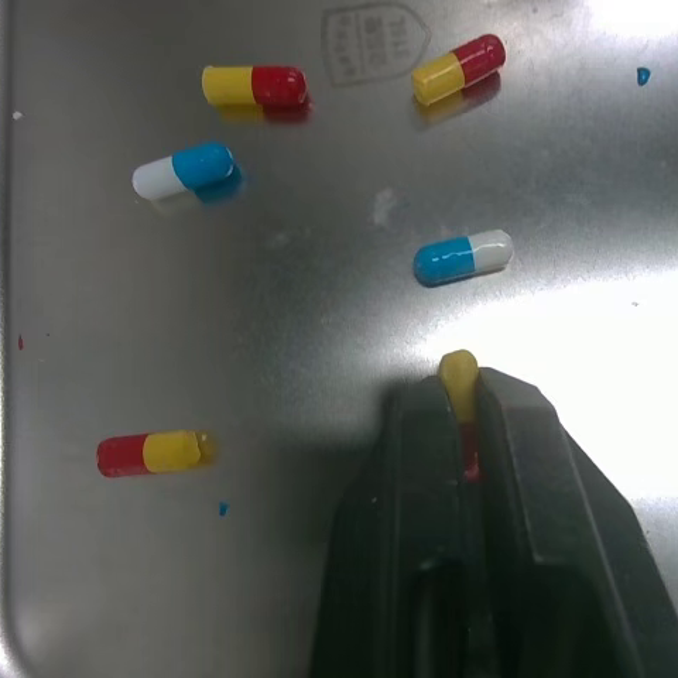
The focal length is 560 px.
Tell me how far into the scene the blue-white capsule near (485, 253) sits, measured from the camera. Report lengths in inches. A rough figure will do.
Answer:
About 4 inches from the camera.
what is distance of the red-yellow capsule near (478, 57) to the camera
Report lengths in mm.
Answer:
I'd say 111 millimetres.
